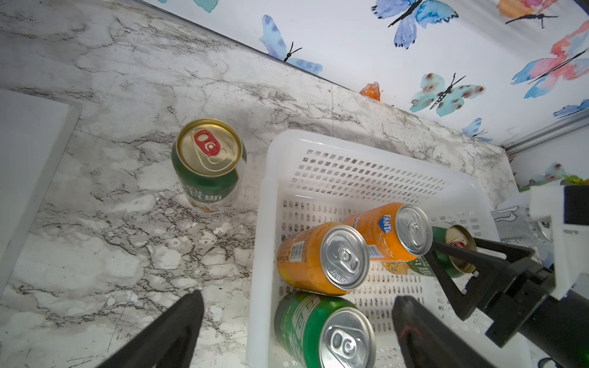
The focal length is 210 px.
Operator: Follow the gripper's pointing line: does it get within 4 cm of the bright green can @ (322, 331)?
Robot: nope
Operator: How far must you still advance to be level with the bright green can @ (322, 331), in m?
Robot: 0.036 m
